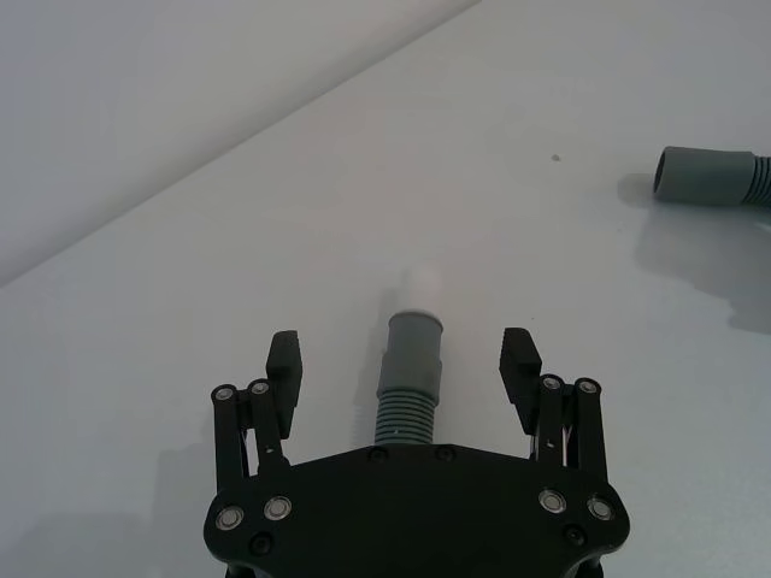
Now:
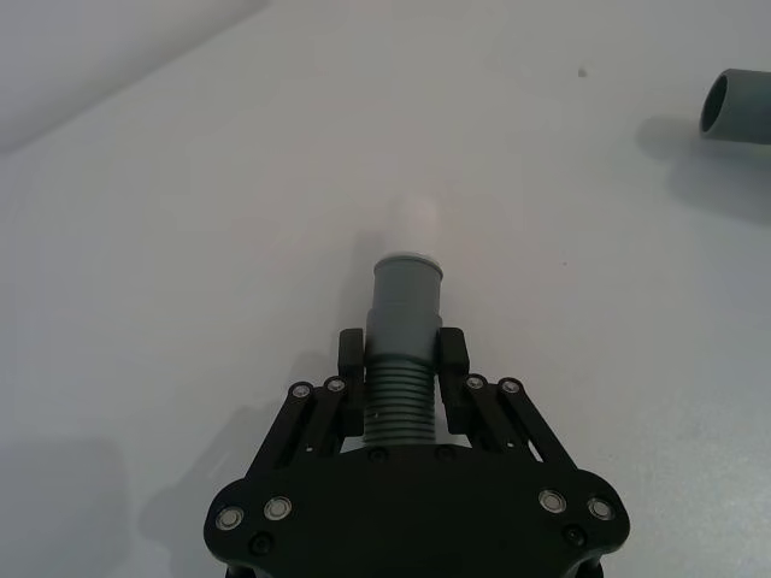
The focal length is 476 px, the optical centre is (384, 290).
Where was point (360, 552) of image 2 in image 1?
on the gripper
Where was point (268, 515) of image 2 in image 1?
on the gripper
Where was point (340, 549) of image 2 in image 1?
on the gripper
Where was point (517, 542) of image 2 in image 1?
on the gripper
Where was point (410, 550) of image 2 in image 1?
on the gripper
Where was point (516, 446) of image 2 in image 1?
on the gripper
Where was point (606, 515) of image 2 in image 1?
on the gripper
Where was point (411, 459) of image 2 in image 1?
on the gripper
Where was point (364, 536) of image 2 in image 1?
on the gripper
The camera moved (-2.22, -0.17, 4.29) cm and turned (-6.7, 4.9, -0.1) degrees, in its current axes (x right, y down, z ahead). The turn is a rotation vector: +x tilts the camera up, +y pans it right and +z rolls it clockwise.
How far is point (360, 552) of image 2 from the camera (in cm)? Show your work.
Match in image 1: it moves with the camera, so can't triangulate
Estimated depth ≈ 8.7 cm
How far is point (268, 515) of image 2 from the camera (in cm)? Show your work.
Match in image 1: it moves with the camera, so can't triangulate
Estimated depth ≈ 9.6 cm
